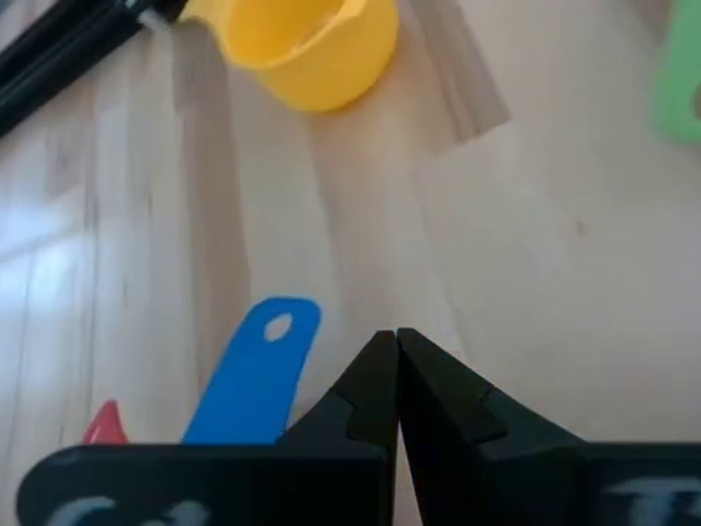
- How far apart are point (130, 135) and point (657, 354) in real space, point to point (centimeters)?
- 30.7 centimeters.
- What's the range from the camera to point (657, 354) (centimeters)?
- 13.4 centimeters.
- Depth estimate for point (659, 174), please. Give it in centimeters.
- 14.8 centimeters.
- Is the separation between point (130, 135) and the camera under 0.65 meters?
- Yep.
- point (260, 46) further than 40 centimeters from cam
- Nope.
